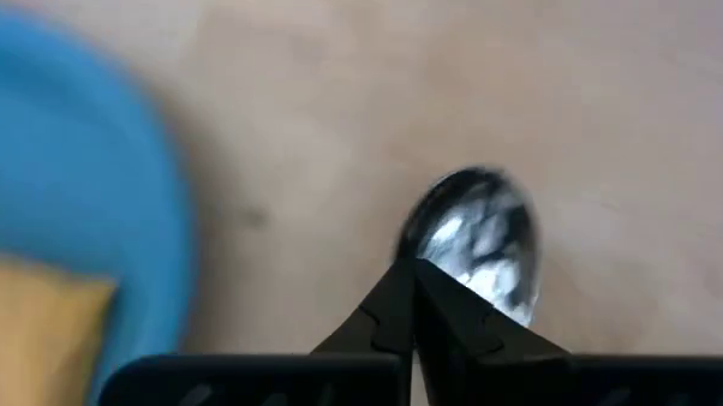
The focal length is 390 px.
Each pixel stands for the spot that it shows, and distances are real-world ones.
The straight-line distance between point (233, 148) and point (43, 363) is 82 millimetres.
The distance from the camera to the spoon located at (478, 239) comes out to 107 millimetres.
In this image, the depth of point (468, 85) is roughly 124 millimetres.
